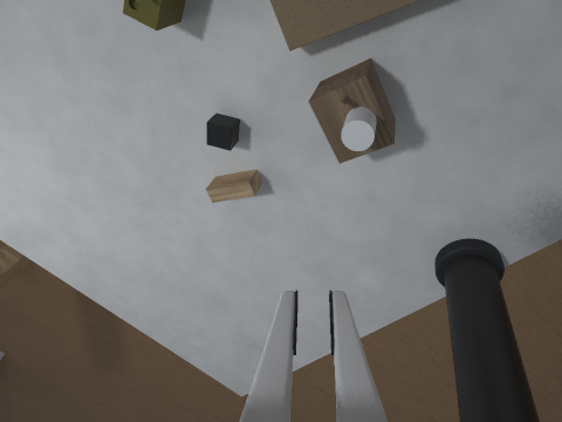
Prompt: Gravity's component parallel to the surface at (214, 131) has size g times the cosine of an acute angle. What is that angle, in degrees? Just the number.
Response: 89

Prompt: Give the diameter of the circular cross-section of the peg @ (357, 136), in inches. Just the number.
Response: 1.2

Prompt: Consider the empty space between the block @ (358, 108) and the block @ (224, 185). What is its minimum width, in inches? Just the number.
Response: 5.2

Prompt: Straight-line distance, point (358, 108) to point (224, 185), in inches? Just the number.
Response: 8.7

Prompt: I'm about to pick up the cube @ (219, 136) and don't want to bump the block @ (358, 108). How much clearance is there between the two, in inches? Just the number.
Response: 4.5

